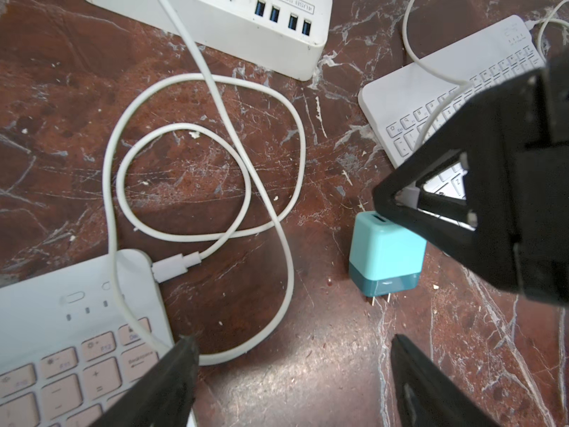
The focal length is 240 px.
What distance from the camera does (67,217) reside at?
0.443 feet

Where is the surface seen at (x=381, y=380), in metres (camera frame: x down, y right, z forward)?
(0.106, 0.066, 0.160)

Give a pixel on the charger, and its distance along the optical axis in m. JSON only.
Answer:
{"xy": [383, 255], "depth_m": 0.139}

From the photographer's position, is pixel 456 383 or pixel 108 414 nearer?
pixel 108 414

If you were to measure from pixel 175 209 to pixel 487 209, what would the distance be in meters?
0.15

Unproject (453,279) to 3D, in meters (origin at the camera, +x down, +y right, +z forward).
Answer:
(0.050, 0.136, 0.187)

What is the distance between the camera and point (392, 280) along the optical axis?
14.6 centimetres

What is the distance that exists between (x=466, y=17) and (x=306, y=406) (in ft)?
1.21

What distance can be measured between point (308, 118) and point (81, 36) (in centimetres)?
15.0

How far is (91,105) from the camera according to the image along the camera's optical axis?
0.482 ft

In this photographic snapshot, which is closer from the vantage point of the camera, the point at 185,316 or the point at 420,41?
the point at 185,316

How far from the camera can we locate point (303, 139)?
158 mm

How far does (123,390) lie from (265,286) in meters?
0.09

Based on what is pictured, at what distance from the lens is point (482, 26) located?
0.25 metres

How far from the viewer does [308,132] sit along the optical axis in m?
0.18

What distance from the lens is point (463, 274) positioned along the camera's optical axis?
19.0 cm

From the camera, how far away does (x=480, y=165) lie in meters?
0.08

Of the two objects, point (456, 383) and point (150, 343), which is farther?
point (456, 383)
